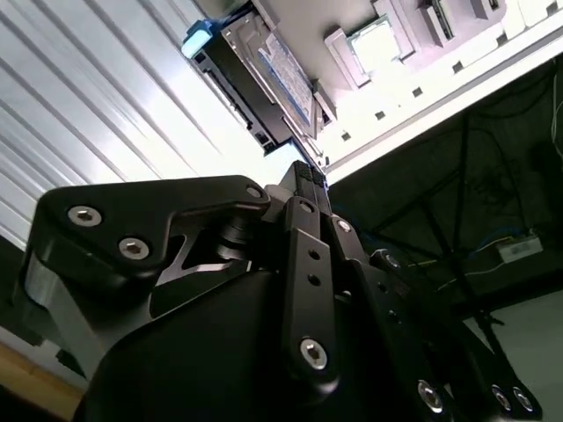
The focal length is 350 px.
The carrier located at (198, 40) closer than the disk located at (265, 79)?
yes
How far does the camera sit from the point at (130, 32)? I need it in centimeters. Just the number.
32.1
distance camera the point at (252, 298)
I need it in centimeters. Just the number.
8.1
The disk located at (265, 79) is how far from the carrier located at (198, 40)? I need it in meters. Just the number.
0.043
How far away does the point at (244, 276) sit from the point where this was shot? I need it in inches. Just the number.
3.5
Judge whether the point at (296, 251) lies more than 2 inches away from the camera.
yes
